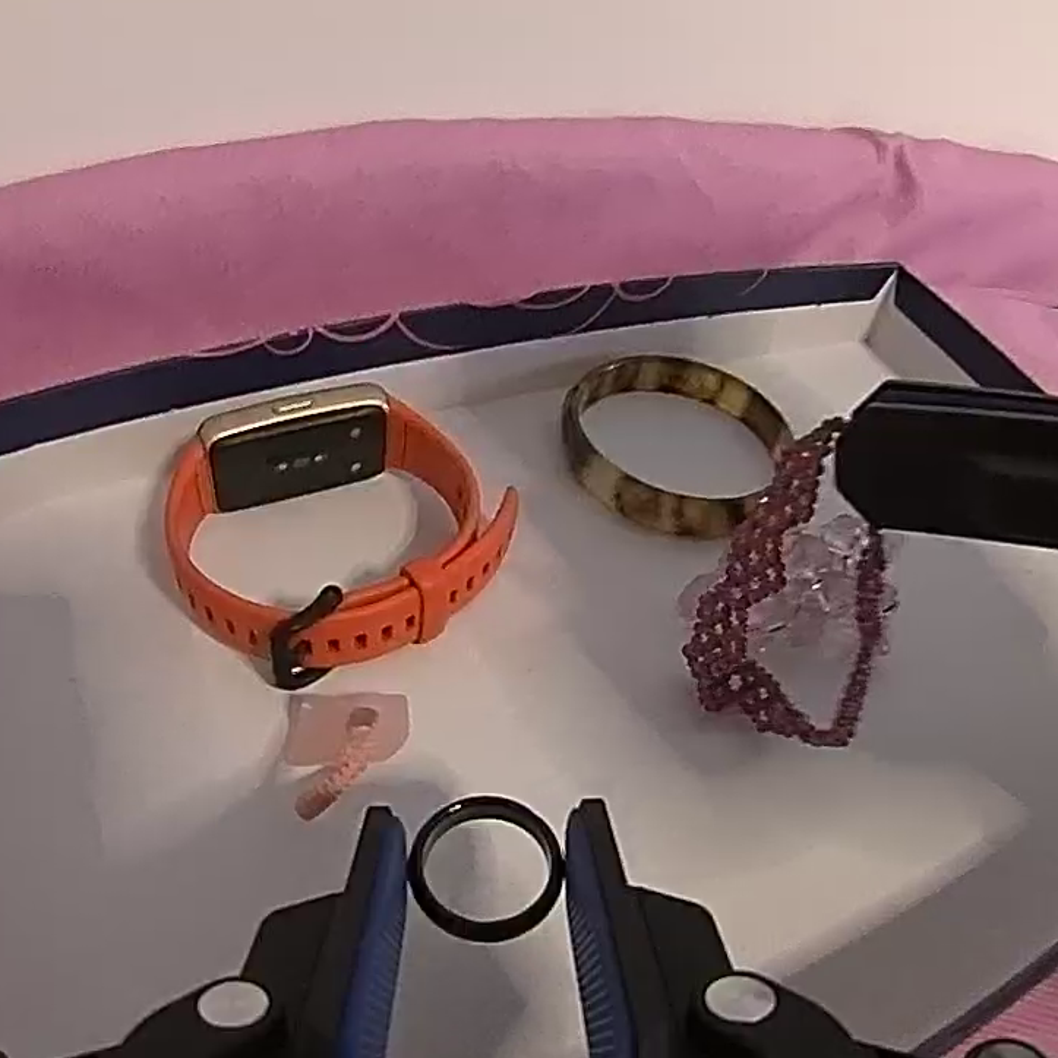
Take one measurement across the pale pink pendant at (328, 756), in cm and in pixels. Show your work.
Real size ≈ 2.1 cm
Endpoints: (283, 758), (397, 753)
Apparent size = √((397 - 283)² + (758 - 753)²) = 114 px
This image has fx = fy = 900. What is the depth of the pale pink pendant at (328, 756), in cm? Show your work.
Depth = focal length · real size / apparent size = 900 · 2.1 / 114 = 16.6 cm
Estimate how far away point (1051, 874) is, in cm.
15.6
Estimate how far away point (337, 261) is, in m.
0.267
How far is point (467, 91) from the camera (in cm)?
26.3
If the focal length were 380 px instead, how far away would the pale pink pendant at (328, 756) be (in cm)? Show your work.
Depth = focal length · real size / apparent size = 380 · 2.1 / 114 = 7.0 cm
